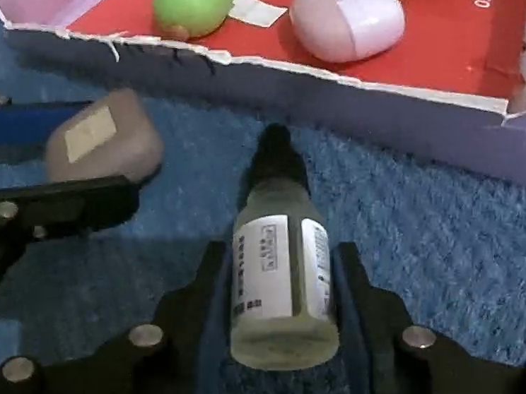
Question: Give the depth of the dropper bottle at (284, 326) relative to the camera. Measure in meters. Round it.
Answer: 0.09

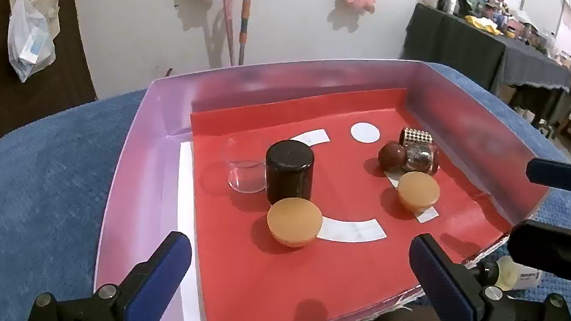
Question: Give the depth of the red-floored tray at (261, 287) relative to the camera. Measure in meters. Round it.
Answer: 0.16

